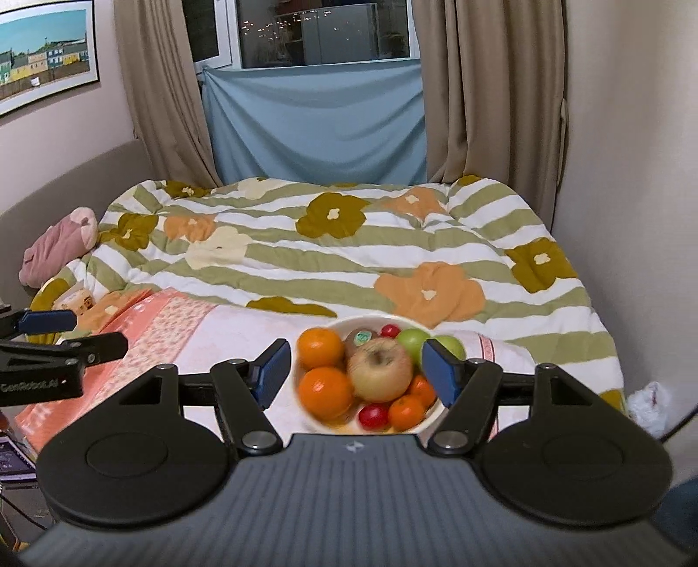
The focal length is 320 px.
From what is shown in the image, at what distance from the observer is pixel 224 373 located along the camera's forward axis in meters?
0.089

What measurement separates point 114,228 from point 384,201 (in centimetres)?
112.4

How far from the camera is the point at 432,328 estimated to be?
0.731 metres

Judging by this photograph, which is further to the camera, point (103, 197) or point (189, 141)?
point (189, 141)

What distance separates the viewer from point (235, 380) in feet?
0.282

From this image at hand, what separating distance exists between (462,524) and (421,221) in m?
1.107

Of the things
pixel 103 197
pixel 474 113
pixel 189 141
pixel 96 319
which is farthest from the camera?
pixel 189 141

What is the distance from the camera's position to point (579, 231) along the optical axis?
1077 mm

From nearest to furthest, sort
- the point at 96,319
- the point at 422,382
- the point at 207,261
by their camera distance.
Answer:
1. the point at 422,382
2. the point at 96,319
3. the point at 207,261

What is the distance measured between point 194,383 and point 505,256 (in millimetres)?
943

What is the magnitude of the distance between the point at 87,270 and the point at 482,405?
1.276 meters

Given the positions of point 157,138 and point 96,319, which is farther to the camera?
point 157,138

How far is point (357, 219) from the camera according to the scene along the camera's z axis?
3.408ft

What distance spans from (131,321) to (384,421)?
492 millimetres

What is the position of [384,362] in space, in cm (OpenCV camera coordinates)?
(3.4, 9.9, 33.4)

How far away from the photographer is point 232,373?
90 mm

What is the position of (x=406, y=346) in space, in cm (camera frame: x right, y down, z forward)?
(6.5, 9.4, 38.2)

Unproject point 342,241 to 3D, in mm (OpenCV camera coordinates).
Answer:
(-31, -82, 1002)

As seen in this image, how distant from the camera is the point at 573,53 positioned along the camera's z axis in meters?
0.861

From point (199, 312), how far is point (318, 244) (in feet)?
1.760

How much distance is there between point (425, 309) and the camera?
0.762 metres

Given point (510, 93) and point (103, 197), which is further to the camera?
point (103, 197)

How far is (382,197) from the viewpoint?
127.0 cm
